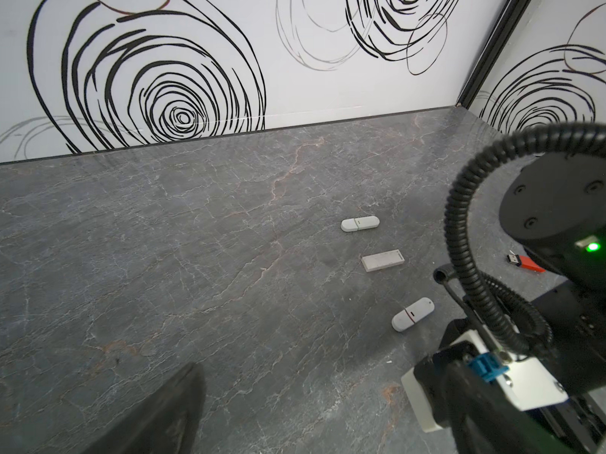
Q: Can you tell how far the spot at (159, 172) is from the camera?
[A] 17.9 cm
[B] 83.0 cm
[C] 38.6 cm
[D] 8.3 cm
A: C
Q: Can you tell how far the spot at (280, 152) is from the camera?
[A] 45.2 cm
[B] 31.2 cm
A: A
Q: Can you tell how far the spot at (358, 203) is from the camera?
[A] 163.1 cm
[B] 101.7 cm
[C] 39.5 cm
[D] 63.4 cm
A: C
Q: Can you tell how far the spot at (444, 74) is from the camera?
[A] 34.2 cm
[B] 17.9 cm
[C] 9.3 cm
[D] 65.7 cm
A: D
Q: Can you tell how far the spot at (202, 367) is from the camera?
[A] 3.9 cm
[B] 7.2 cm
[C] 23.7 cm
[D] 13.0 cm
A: C
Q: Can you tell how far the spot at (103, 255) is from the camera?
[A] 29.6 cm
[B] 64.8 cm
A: A
